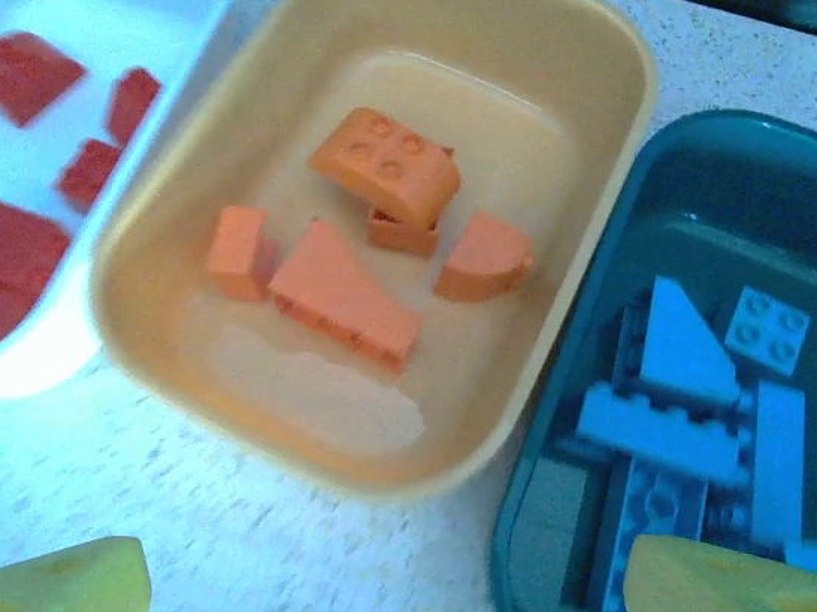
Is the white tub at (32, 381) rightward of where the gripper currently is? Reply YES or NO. NO.
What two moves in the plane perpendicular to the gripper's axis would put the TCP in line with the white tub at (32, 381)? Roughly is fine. Left 15 cm / down 5 cm.
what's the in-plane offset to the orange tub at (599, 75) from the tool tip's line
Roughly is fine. Right 10 cm / up 7 cm.
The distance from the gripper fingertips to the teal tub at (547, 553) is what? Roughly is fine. Approximately 17 cm.
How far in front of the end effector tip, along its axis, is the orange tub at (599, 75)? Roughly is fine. Approximately 23 cm.
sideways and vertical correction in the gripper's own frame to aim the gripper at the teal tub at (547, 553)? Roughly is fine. Right 7 cm / down 11 cm.
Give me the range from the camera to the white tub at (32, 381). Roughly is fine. Approximately 24 cm.
